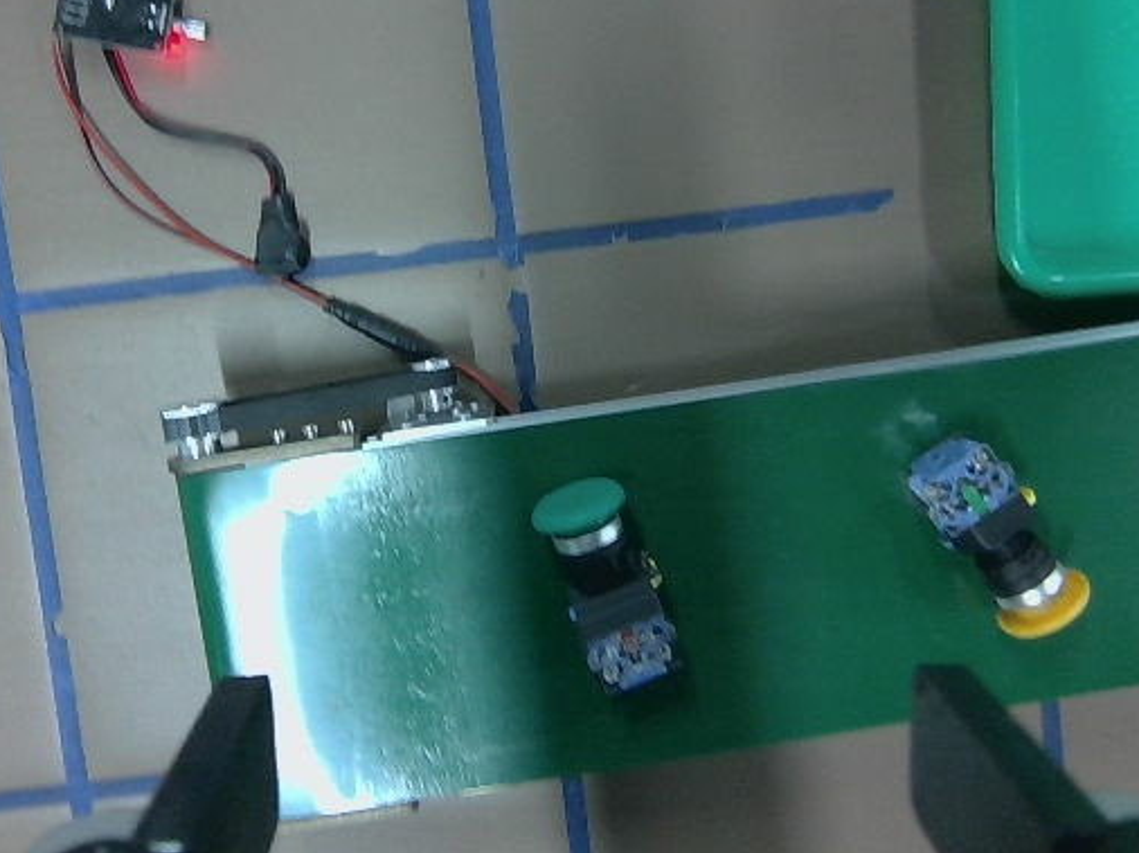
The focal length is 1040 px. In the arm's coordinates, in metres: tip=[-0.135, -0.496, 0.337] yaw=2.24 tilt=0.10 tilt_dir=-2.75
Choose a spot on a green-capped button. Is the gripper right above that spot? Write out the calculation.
Green-capped button: pixel (584, 505)
Where the gripper would land: (522, 449)
Error right in the image ≈ 0.024 m
Error up in the image ≈ -0.023 m
Image right, in the arm's axes = (cos(yaw), sin(yaw)) = (cos(2.24), sin(2.24)) = (-0.620, 0.784)
Image up, in the arm's axes = (-sin(yaw), cos(yaw)) = (-0.784, -0.620)
Move = error right · image right + error up · image up = 0.024 · (-0.620, 0.784) + (-0.023) · (-0.784, -0.620) = (0.003, 0.033) m
Target = tip + move = (-0.135, -0.496) + (0.003, 0.033) = (-0.132, -0.463) m
Length of the move = √(0.003² + 0.033²) = 0.033 m
Lined up (within 0.02 m)? 0.033 ≥ 0.02, so no
